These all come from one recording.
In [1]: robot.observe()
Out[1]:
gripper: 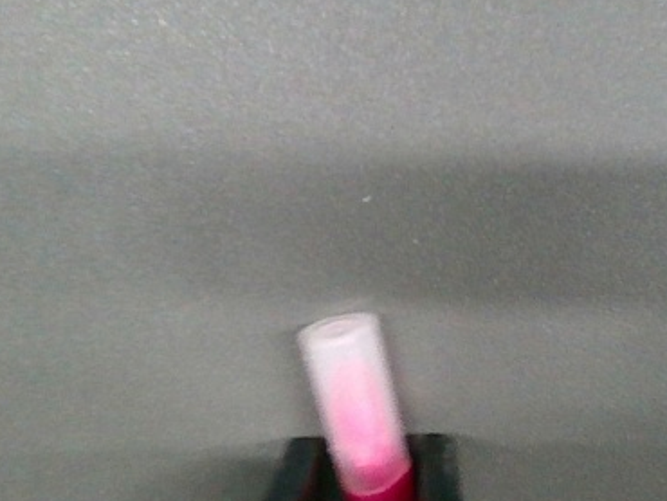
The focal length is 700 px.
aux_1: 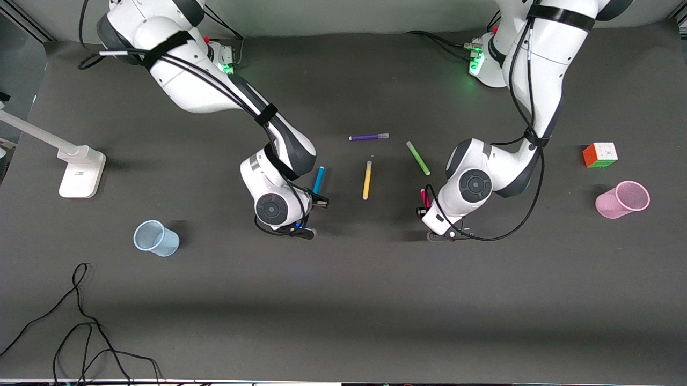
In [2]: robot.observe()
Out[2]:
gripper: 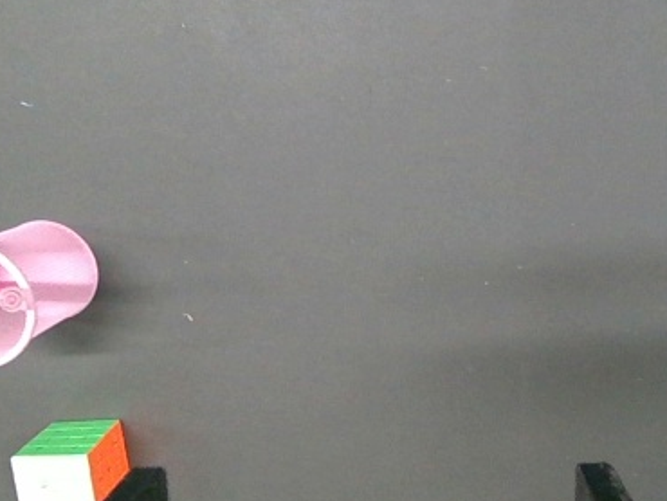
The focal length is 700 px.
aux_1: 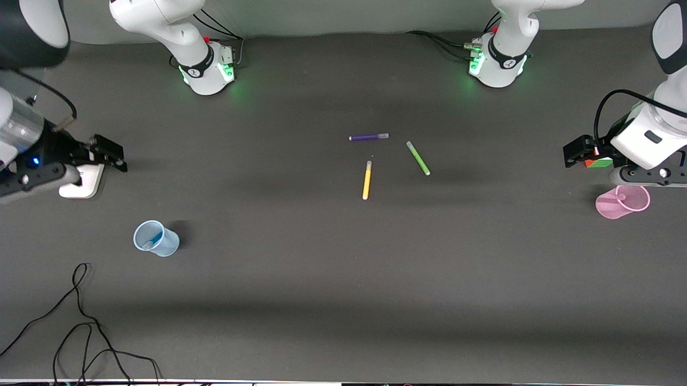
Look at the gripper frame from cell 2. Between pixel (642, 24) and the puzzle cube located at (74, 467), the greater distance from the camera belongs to the puzzle cube located at (74, 467).
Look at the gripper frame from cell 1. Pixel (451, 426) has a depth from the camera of 15.3cm.
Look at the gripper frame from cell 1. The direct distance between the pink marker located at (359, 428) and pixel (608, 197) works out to 6.9cm.
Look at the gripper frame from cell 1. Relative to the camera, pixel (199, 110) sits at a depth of 14.0cm.
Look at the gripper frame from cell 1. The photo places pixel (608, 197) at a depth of 13.8cm.
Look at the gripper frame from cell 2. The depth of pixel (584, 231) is 51.1cm.
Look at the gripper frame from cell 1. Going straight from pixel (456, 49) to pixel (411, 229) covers 3.7cm.
